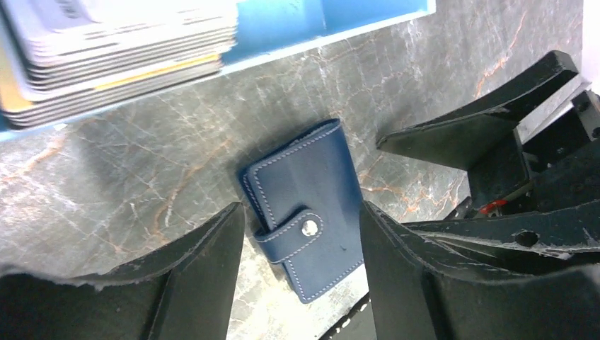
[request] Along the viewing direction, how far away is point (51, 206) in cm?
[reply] approx. 13.3 cm
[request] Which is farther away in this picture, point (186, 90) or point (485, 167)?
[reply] point (485, 167)
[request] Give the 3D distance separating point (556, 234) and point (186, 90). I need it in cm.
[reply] approx. 19.1 cm
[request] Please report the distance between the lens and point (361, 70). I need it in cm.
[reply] approx. 22.1 cm
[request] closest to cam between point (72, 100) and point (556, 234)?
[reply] point (72, 100)
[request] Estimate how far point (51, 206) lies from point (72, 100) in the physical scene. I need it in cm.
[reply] approx. 8.5 cm
